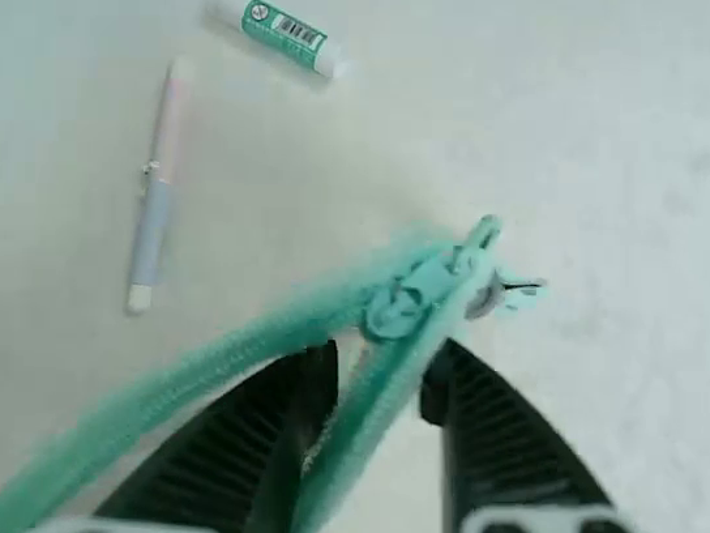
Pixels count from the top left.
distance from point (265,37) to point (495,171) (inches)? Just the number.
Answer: 6
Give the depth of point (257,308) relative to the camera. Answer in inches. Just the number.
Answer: 13
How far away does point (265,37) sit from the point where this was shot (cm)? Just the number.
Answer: 33
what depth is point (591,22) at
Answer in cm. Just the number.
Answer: 31
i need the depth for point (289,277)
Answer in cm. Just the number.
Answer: 32
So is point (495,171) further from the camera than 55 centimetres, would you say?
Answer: No.
